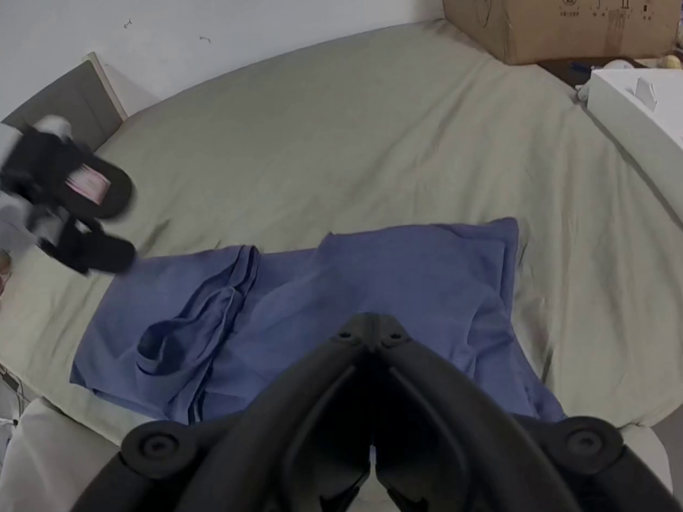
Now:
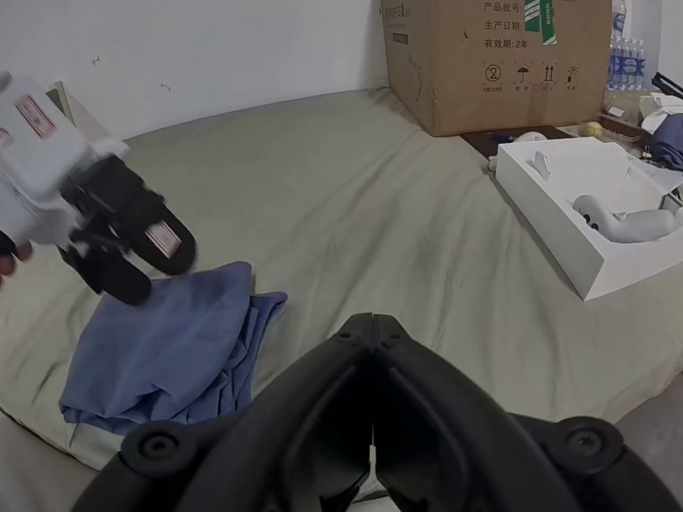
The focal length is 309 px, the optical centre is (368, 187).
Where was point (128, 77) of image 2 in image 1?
[164, 35]
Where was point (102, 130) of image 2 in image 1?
[144, 94]
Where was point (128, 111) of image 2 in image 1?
[168, 68]
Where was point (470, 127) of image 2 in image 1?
[548, 55]
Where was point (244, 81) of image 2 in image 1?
[289, 23]
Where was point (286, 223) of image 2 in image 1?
[362, 161]
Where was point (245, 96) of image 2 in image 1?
[292, 38]
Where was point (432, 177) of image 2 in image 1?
[520, 106]
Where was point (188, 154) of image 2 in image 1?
[238, 101]
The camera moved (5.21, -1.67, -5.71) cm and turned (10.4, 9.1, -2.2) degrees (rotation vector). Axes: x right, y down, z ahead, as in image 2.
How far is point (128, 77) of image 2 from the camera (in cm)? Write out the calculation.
Match in image 1: (164, 35)
Lens distortion: too large to triangulate
Depth: about 102.7 cm
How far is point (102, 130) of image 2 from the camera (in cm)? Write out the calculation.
Match in image 1: (144, 94)
Lens distortion: too large to triangulate
Depth: about 109.4 cm
